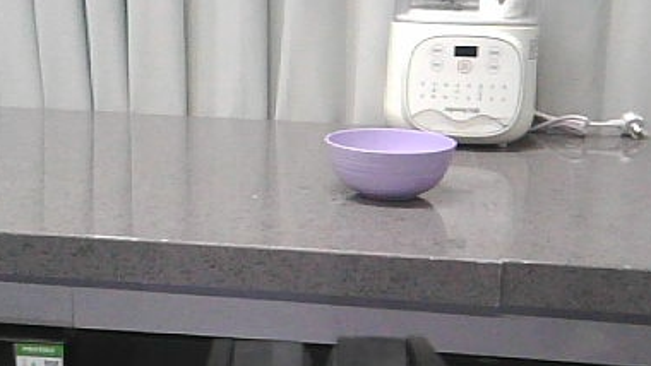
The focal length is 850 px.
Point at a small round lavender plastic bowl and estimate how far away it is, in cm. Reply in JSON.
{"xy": [389, 163], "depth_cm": 81.2}
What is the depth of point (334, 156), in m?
0.848
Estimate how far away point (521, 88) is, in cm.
109.9
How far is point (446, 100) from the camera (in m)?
1.107
